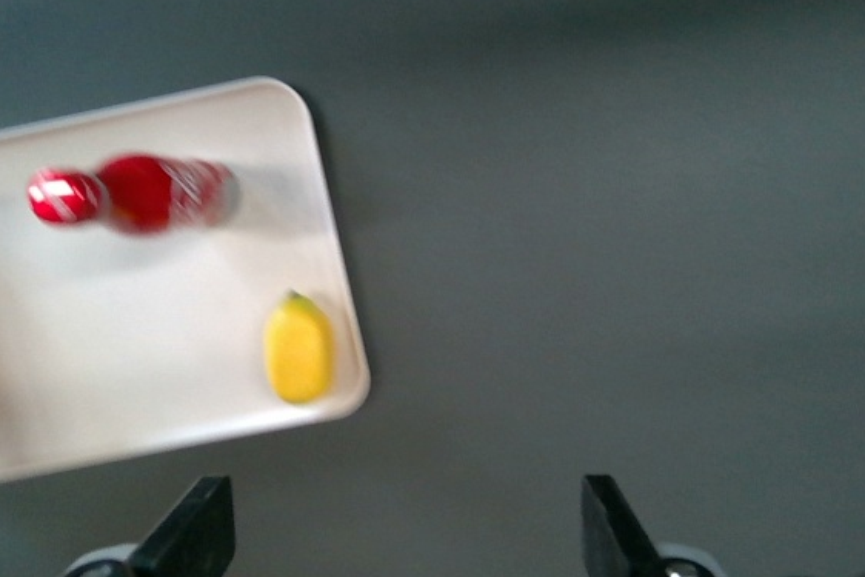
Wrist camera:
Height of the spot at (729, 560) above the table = 0 centimeters.
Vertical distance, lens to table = 46 centimeters.
